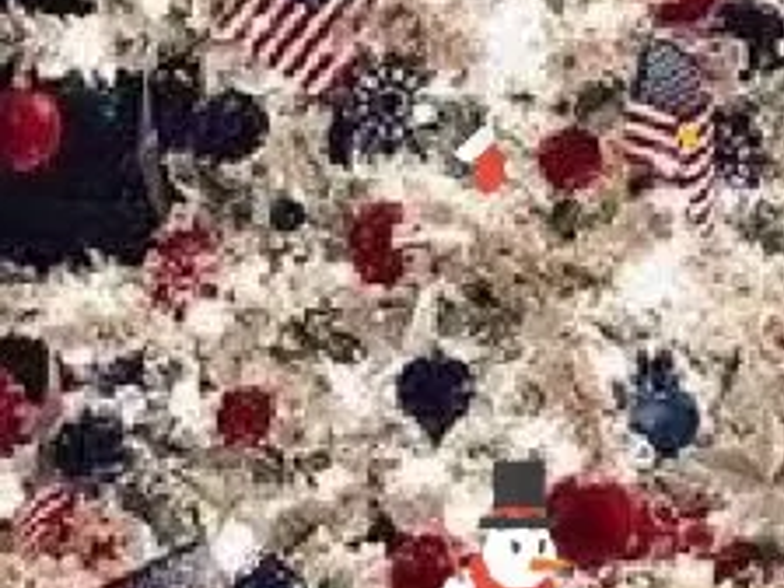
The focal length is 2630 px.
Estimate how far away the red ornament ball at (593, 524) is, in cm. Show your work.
Endpoints: (549, 524), (651, 524)
True size ≈ 8.3 cm
Size in pixels = 651 − 549 = 102 px
Depth = focal length × true size / size in pixels = 2630 × 8.3 / 102 = 214.0 cm
